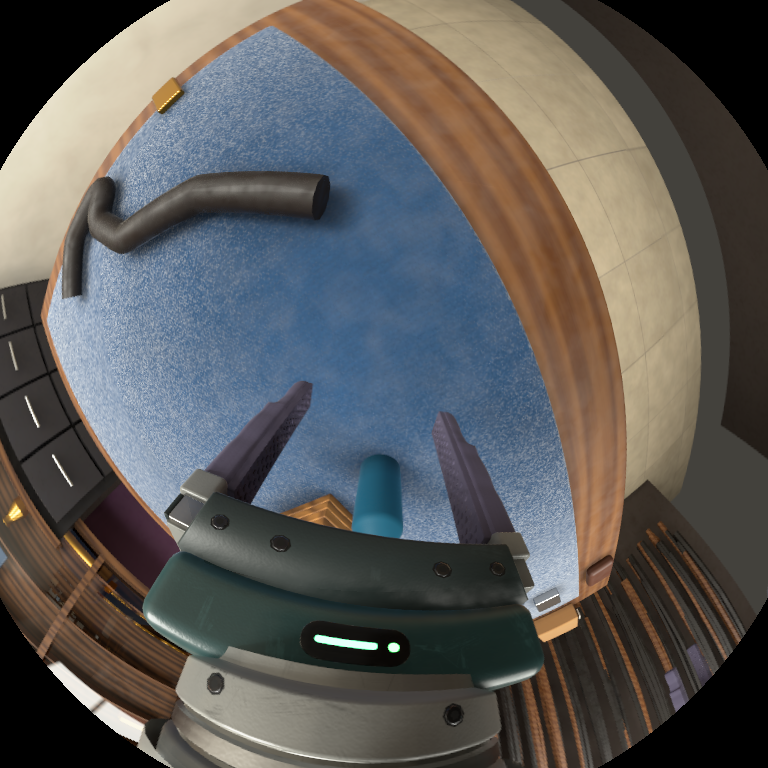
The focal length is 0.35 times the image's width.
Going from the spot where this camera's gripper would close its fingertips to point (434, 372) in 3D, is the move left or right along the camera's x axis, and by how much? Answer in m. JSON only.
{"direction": "right", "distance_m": 0.070}

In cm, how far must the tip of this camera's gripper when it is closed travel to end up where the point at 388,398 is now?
17.5

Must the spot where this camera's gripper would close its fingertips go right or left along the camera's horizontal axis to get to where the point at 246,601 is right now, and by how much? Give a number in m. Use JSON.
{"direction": "left", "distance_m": 0.018}

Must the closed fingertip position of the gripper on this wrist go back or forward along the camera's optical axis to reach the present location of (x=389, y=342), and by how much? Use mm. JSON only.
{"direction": "forward", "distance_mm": 150}

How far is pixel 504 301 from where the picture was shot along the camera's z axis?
0.295m

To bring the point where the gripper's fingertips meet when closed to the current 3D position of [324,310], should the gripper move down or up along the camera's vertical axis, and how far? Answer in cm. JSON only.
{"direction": "up", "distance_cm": 10.4}

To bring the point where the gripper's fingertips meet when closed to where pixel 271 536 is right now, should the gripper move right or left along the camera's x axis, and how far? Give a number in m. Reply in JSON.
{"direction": "left", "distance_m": 0.019}

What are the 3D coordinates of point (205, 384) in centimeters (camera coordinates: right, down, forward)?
(-27.2, 0.1, 34.1)

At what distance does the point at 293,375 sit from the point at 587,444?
51.9cm

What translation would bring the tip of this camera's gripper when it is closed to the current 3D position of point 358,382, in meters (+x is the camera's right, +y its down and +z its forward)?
(-0.026, -0.018, 0.168)

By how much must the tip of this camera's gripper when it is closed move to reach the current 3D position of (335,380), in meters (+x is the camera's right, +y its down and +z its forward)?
(-0.056, -0.020, 0.168)

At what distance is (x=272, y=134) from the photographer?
0.219 m

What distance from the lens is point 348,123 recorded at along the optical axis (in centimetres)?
21.8

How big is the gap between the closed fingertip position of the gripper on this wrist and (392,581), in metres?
0.125

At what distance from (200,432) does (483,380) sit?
454mm

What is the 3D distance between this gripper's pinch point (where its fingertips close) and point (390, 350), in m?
0.164

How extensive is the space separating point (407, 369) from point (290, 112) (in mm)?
402

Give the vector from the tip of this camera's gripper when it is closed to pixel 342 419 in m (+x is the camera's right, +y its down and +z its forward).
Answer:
(-0.050, 0.032, 0.186)

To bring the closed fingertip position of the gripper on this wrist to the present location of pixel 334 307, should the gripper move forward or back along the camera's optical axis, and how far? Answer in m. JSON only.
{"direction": "forward", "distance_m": 0.136}

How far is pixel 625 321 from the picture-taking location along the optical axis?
102.7 centimetres
